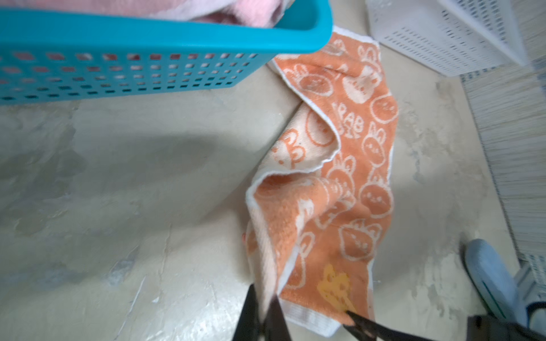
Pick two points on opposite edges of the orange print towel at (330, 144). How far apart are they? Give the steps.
Physical size ≈ 38.8 cm
Endpoints: (297, 323), (351, 32)
Apparent size = √((351 - 297)² + (323 - 32)²) = 296 px
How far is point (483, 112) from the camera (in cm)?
50.6
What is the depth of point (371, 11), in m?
0.335
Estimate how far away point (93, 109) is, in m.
0.154
